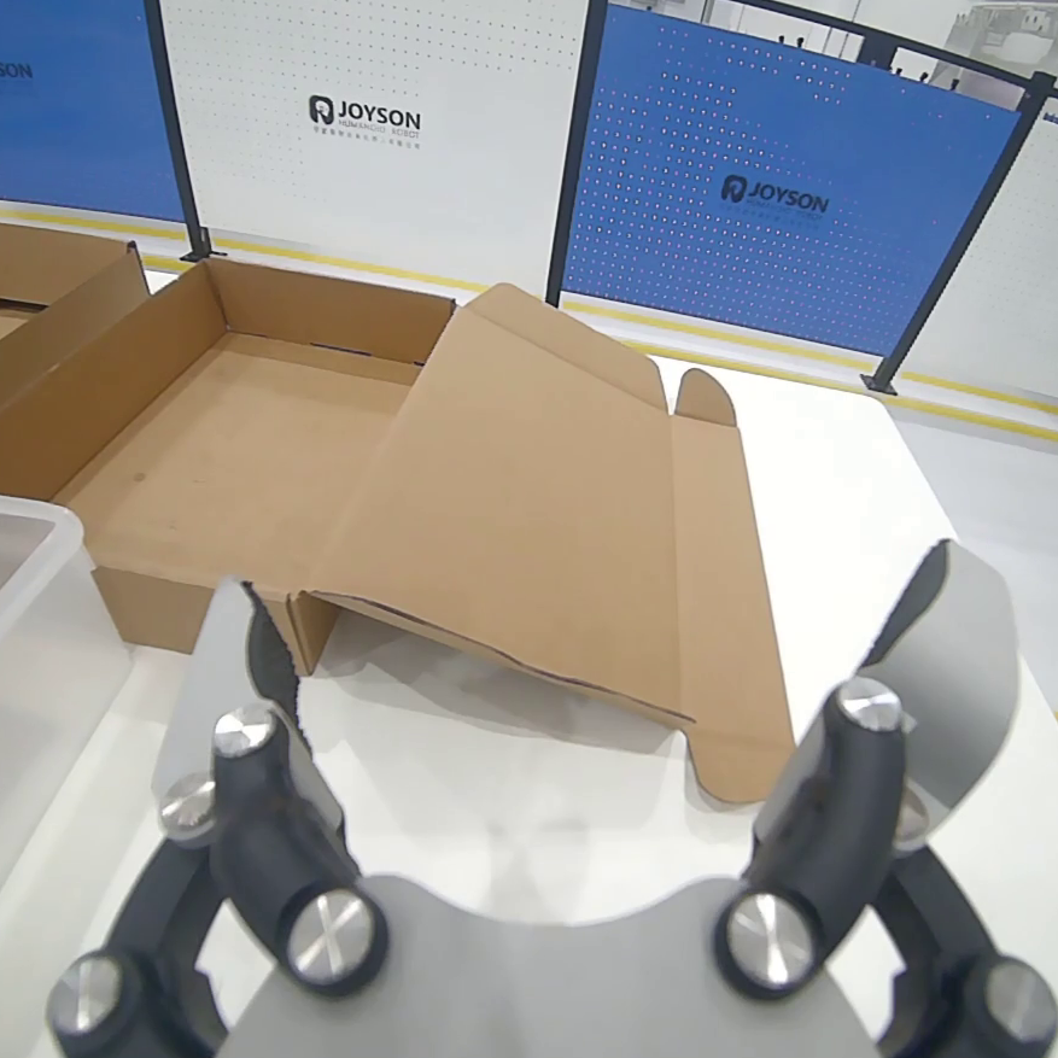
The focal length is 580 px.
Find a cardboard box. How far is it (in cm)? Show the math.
Location: (512, 496)
Opposite edges: (29, 386), (764, 582)
Size in the image = √((764 - 29)² + (582 - 386)²) = 761 px
True size ≈ 48.2 cm
Distance = focal length × true size / size in the image = 580 × 48.2 / 761 = 36.7 cm
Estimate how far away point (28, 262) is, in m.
0.46
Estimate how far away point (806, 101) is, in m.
1.83
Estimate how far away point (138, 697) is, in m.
0.28
